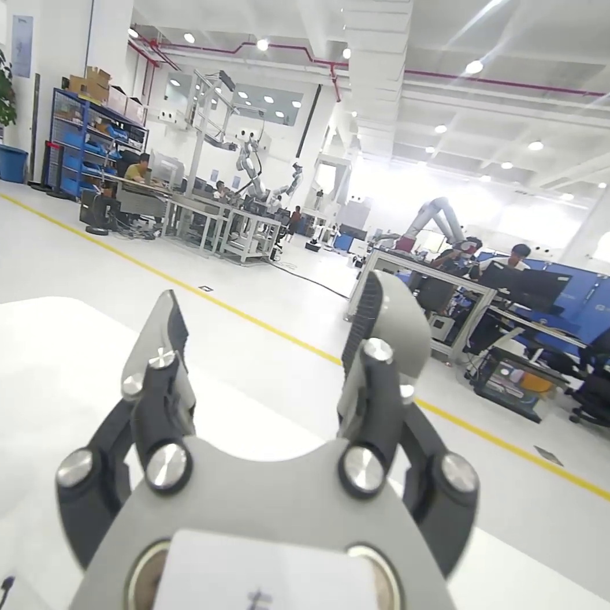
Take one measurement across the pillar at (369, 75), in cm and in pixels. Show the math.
True size ≈ 85.6 cm
Edge pixels: (348, 73), (403, 80)
Size in pixels = √((403 - 348)² + (80 - 73)²) = 55 px
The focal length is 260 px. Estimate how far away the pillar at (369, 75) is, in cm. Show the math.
Depth = focal length · true size / size in pixels = 260 · 85.6 / 55 = 404.7 cm
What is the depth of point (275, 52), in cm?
509.3
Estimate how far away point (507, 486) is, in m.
1.38
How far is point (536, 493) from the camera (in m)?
1.39
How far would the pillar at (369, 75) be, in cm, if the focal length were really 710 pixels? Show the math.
Depth = focal length · true size / size in pixels = 710 · 85.6 / 55 = 1105.0 cm
